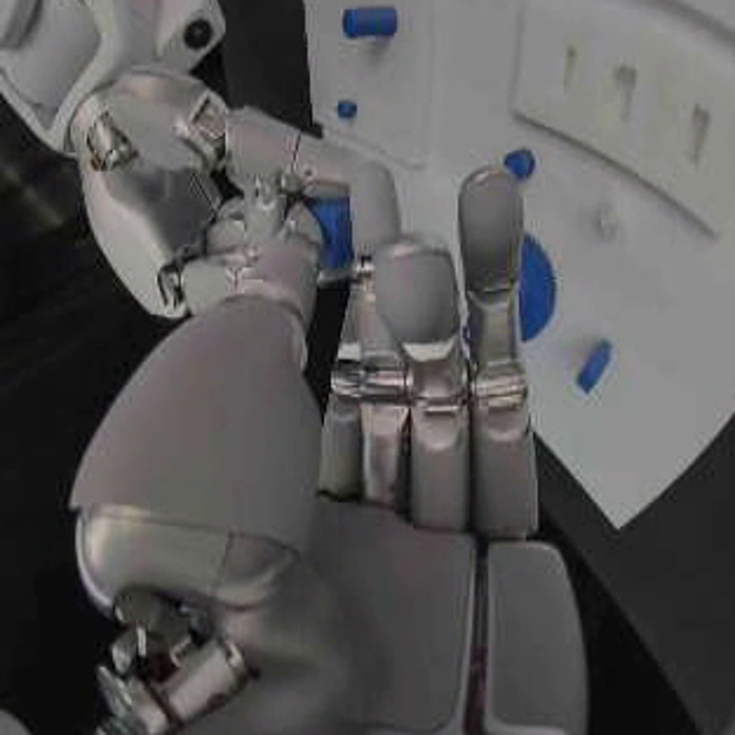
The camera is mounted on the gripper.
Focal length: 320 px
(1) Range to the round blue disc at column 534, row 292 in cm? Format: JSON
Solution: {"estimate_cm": 16.9}
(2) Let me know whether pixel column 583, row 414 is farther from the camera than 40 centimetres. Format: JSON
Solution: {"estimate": false}
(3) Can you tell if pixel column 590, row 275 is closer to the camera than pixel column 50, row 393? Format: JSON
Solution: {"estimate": true}
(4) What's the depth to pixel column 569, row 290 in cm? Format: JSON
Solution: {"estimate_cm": 16.2}
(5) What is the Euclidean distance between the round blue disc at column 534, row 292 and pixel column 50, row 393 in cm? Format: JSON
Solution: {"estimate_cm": 111.7}
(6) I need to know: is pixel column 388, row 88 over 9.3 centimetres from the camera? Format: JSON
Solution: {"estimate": true}
